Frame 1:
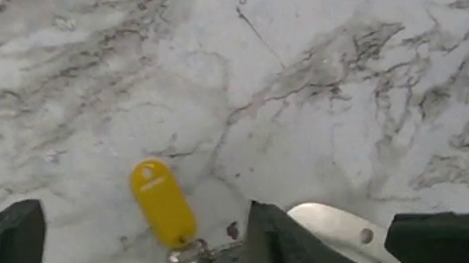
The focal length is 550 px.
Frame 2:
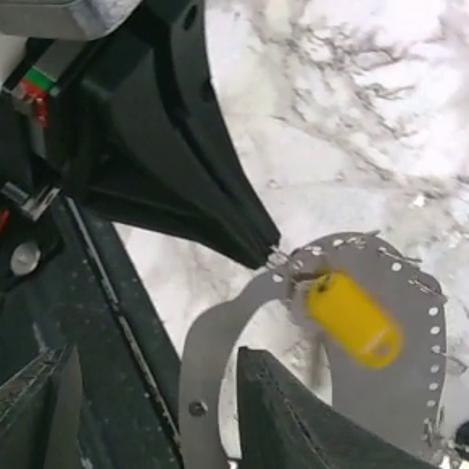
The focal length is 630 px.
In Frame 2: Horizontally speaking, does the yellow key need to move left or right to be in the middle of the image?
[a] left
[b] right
[a] left

